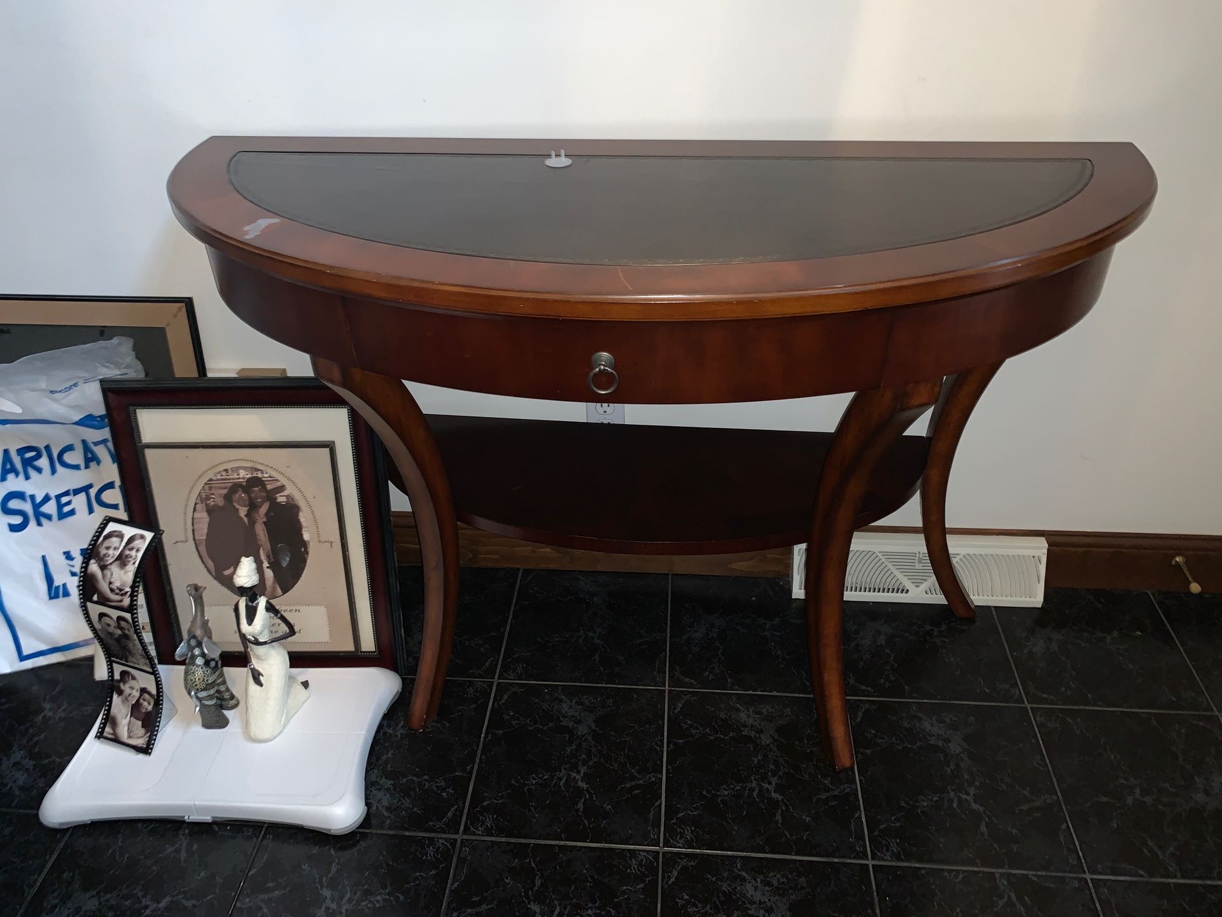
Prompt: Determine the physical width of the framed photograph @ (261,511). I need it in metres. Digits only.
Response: 0.45

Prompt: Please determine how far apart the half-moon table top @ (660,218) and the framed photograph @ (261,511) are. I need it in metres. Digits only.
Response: 0.82

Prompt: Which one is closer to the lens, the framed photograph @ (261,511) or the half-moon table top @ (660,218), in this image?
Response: half-moon table top

